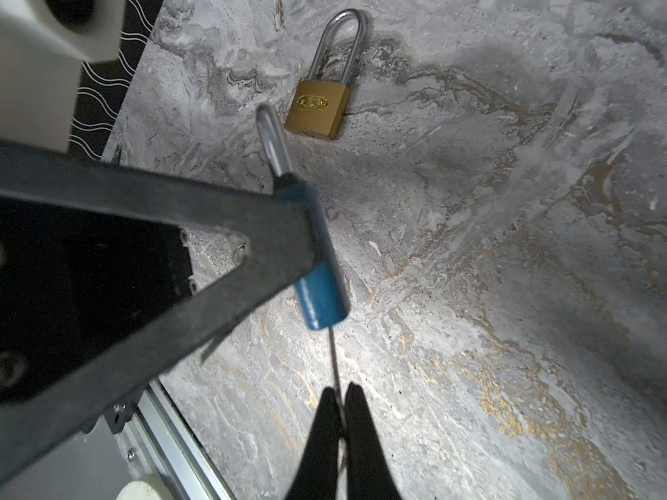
Question: How far from the camera would you say point <543, 330> is? Answer in a sentence.
Answer: Point <543, 330> has a depth from the camera of 16.2 centimeters.

Question: How far is the blue padlock seen at <321, 299> from point <543, 330>? Answer in a sentence.
Answer: In the real scene, the blue padlock seen at <321, 299> and point <543, 330> are separated by 16.0 centimeters, point to point.

Question: What's the z-distance of the brass padlock seen at <317, 110> from the camera? Answer in a sentence.
Answer: From the viewpoint of this photo, the brass padlock seen at <317, 110> is 24.8 centimeters away.

Question: Is point <125, 457> further back in the scene than the blue padlock seen at <321, 299>? Reply YES or NO.
Answer: YES.

Question: For this image, is point <264, 198> less than 9 centimeters away from the camera? Reply YES or NO.
Answer: YES.

Question: How far does the camera sit from point <383, 39>? Answer in a sentence.
Answer: From where the picture was taken, point <383, 39> is about 24.1 centimeters away.

